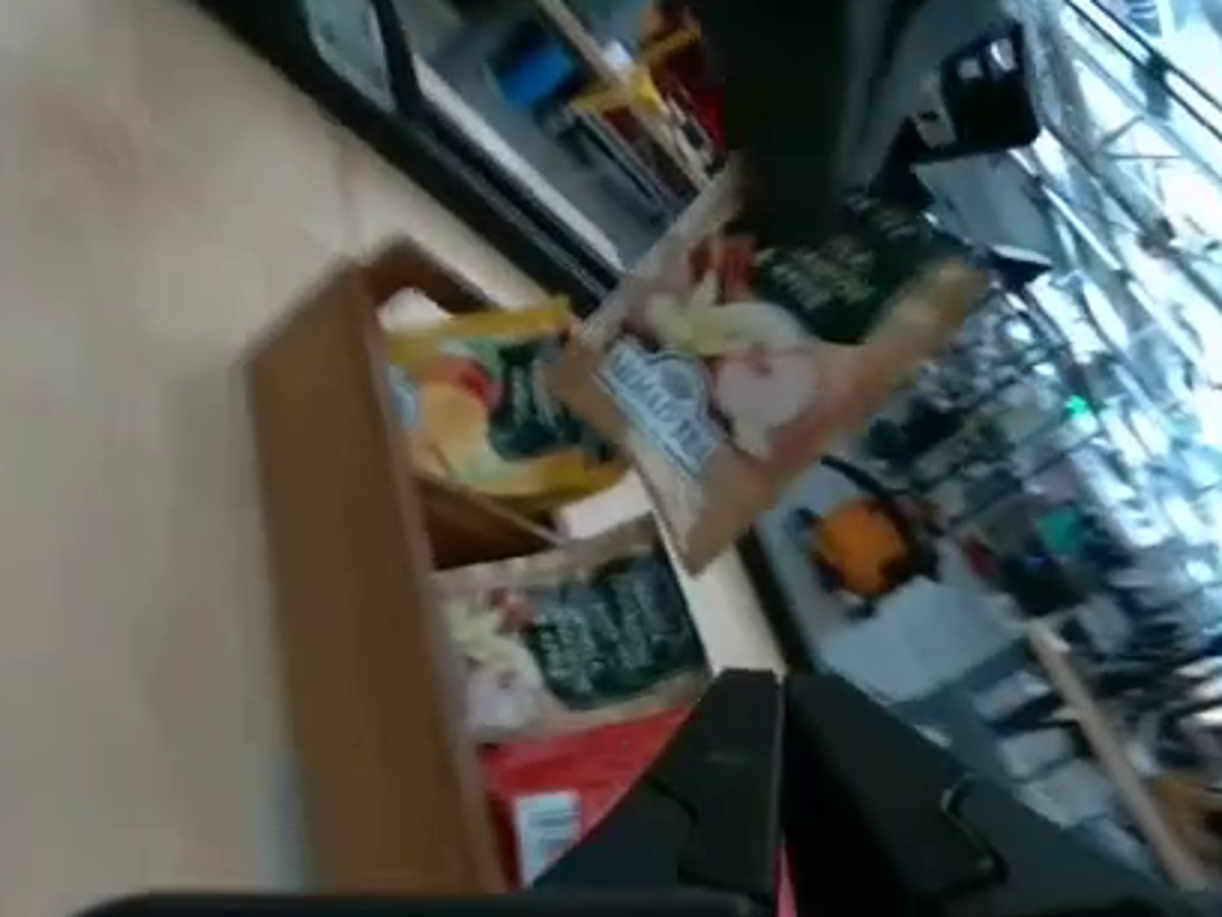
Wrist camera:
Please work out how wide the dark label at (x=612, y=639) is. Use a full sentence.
Edge to edge, the dark label at (x=612, y=639) spans 4.3 centimeters.
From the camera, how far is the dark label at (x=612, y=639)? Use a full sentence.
Looking through the camera, the dark label at (x=612, y=639) is about 26.8 centimeters away.
